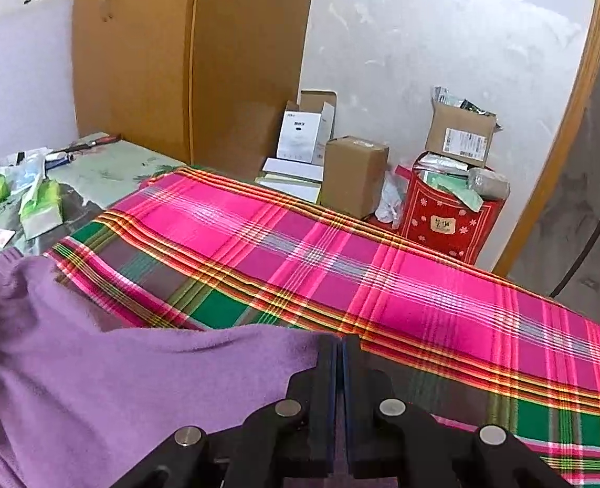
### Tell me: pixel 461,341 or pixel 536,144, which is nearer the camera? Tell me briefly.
Pixel 461,341 is nearer.

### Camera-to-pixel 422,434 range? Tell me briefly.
Approximately 6.0 centimeters.

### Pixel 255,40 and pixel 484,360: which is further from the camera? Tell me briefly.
Pixel 255,40, by depth.

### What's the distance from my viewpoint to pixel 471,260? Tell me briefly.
93.6 centimeters.

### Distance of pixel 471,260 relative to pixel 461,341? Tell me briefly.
~80.0 centimeters

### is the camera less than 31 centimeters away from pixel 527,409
Yes

